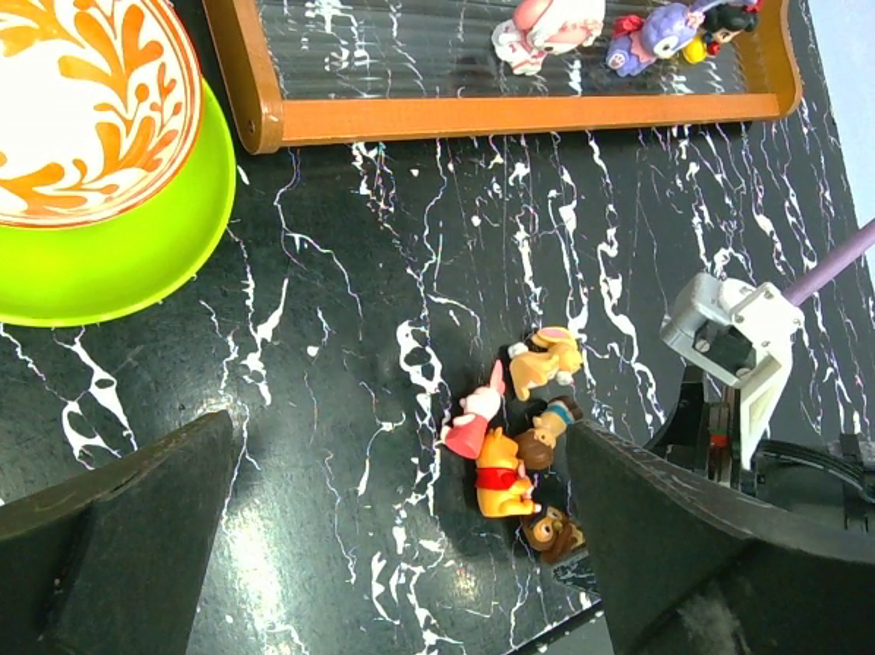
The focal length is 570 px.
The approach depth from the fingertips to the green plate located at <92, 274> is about 10.2 centimetres.
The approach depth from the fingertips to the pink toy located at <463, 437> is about 8.6 centimetres.
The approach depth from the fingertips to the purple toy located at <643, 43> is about 32.5 centimetres.
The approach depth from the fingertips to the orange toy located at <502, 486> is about 6.7 centimetres.
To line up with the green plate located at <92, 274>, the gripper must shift left.
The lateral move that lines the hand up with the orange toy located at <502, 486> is 5.3 centimetres right.
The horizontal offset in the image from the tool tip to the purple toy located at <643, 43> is 15.7 centimetres right.
